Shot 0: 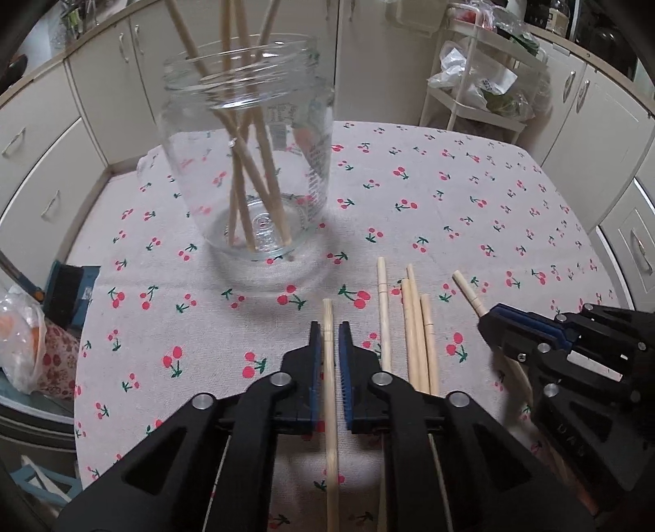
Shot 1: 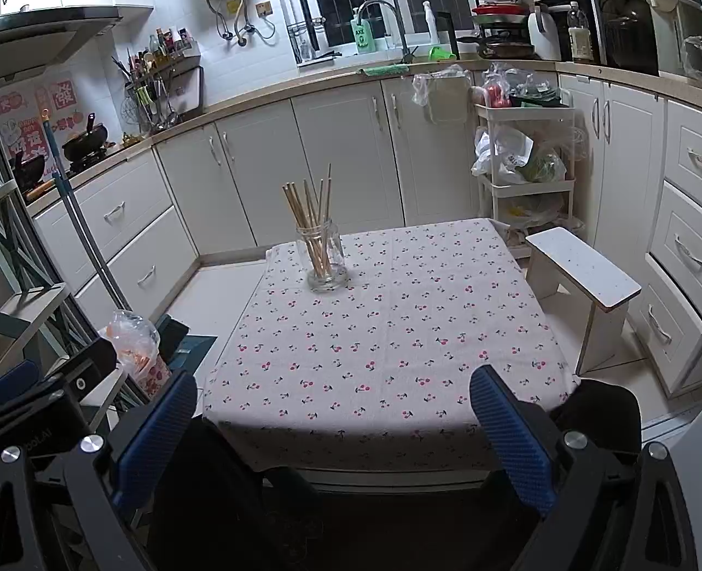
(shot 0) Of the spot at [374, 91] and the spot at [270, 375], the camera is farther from the spot at [374, 91].
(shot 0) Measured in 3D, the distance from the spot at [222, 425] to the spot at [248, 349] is 60 mm.
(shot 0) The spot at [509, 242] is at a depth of 170 mm.
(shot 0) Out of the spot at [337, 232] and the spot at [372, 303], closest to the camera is the spot at [372, 303].
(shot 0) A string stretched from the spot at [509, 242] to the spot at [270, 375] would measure 202 mm.
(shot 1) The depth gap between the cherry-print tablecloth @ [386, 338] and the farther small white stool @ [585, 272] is 243 mm.
